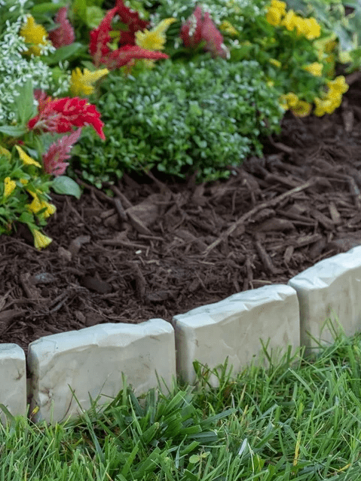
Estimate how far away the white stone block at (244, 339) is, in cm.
196.7
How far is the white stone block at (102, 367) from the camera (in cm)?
181.9
